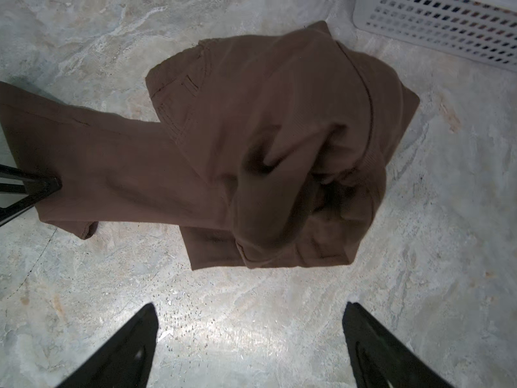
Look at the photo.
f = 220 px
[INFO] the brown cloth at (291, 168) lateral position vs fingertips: Right by 29 mm.
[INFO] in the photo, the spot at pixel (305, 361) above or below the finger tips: Below.
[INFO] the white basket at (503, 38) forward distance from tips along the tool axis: 243 mm.
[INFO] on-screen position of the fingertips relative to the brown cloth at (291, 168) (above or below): Below.
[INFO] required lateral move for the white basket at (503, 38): Right.
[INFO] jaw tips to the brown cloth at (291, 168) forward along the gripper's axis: 67 mm.
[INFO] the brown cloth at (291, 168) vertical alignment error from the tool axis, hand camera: Up by 37 mm.
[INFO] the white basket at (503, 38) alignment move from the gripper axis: Right by 305 mm; up by 124 mm.
